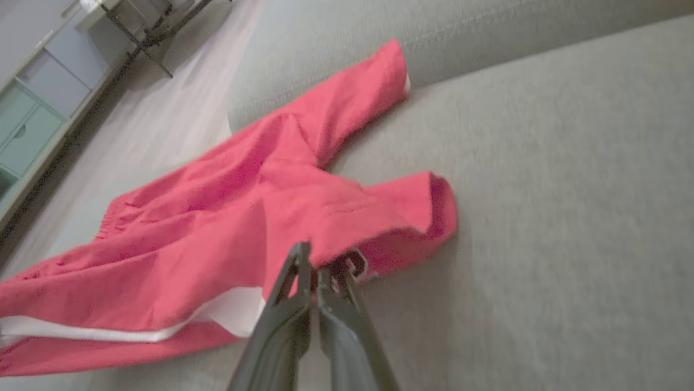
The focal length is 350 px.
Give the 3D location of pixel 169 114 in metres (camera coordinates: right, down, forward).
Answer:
(-0.828, -0.380, 1.604)

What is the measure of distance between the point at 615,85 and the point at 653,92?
0.018 meters

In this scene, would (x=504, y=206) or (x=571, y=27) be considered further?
(x=571, y=27)

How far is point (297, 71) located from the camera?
1.511 feet

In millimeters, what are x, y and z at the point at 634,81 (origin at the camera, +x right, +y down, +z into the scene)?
(147, -58, 196)

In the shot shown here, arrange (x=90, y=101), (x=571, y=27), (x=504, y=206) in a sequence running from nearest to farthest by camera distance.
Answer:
(x=504, y=206)
(x=571, y=27)
(x=90, y=101)

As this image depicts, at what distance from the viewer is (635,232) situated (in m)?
0.145

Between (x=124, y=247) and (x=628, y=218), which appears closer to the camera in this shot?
(x=628, y=218)

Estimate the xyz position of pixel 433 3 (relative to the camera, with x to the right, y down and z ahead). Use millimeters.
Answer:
(89, -200, 393)

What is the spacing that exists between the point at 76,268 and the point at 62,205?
183.8cm

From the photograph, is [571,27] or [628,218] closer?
[628,218]

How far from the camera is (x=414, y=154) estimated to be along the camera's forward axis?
0.229 meters

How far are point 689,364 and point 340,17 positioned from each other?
17.90 inches

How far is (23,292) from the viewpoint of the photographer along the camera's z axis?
19.6cm

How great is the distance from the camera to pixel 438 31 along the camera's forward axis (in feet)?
1.251

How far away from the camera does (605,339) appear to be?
12.6cm

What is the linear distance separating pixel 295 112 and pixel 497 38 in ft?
0.710

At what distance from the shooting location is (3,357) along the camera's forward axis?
0.195 meters

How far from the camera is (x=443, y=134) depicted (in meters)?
0.230

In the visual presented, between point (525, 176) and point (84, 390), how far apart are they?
32.5cm

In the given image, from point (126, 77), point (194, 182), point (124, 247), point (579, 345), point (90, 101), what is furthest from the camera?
point (126, 77)

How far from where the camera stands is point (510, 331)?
140mm

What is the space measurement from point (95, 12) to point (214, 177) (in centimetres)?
195.9
